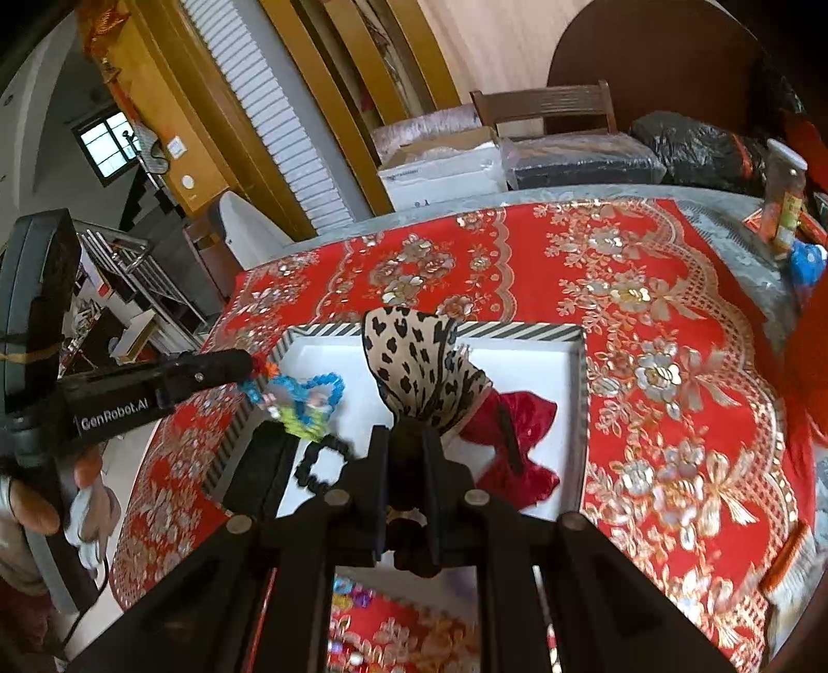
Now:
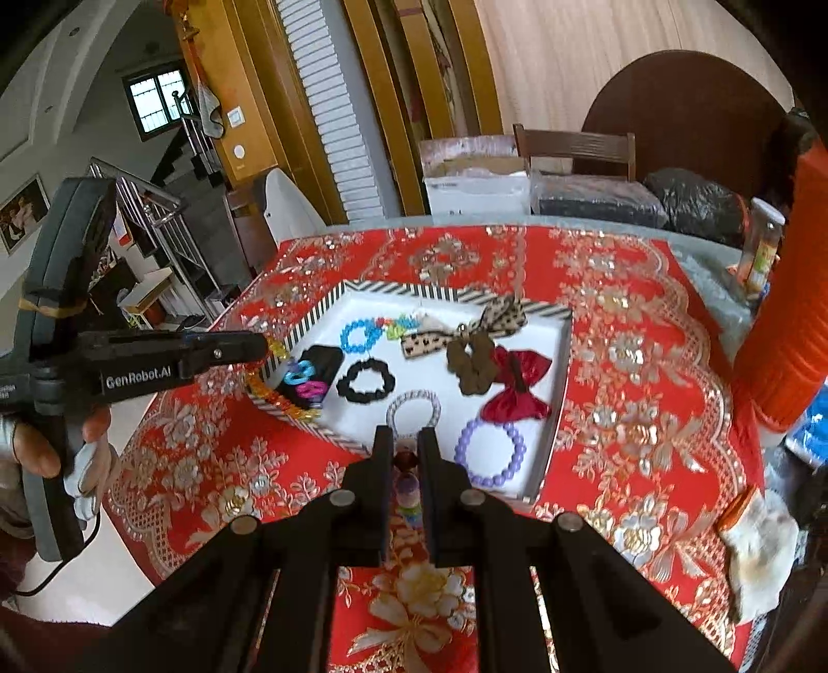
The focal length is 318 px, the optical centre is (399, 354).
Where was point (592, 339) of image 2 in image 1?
[613, 360]
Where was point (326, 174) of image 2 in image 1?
[281, 186]
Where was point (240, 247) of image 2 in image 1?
[211, 279]
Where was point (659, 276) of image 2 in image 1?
[676, 248]
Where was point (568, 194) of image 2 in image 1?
[547, 159]
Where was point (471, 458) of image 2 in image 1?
hidden
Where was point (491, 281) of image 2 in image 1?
[471, 291]
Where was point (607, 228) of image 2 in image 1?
[601, 192]
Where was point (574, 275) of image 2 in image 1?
[575, 264]
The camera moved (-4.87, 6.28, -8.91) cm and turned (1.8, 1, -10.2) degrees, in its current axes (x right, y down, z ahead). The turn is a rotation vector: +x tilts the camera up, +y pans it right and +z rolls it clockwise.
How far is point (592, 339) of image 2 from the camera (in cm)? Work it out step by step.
In image 1: (613, 360)
Lens distortion: too large to triangulate
Depth by eye ≈ 32.6 cm
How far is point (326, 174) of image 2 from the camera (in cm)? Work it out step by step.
In image 1: (281, 186)
Lens distortion: too large to triangulate
Depth by eye ≈ 114.4 cm
